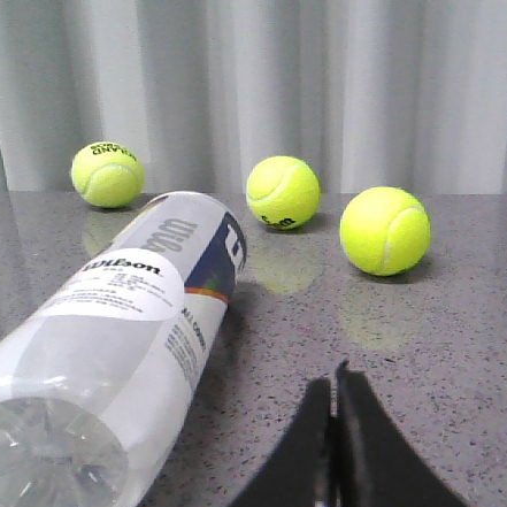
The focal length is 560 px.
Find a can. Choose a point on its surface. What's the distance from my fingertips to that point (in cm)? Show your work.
Where the fingertips would meet: at (341, 418), depth ≈ 11.7 cm
Can: at (112, 355), depth ≈ 20.2 cm
Forward = object depth − fingertip depth = 20.2 − 11.7 = 8.5 cm
Right of the fingertips ≈ -7.9 cm
Down from the fingertips ≈ 0.1 cm
Straight-line distance = √(forward² + right² + down²) = √(8.5² + (-7.9)² + 0.1²) = 11.6 cm
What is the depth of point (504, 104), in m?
0.627
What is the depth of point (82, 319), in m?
0.213
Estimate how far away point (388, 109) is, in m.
0.635
